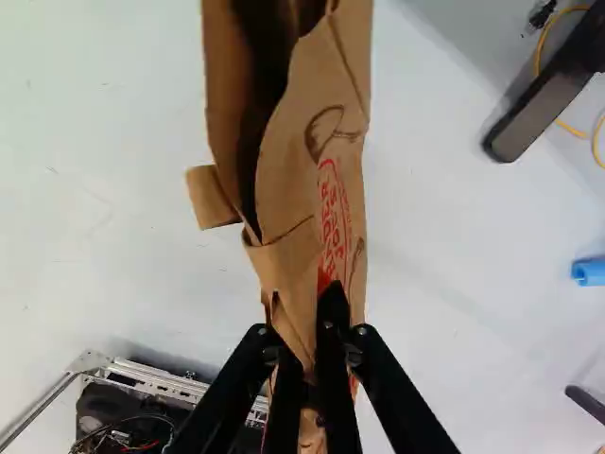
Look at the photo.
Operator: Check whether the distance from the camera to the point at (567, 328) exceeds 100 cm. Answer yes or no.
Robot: no
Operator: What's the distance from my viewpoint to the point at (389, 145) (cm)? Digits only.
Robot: 43.9
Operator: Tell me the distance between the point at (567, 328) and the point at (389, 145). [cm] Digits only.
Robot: 70.2
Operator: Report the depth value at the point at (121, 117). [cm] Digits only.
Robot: 41.0
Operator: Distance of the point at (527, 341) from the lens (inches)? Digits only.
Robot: 23.3
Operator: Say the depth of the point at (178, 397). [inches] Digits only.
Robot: 19.5
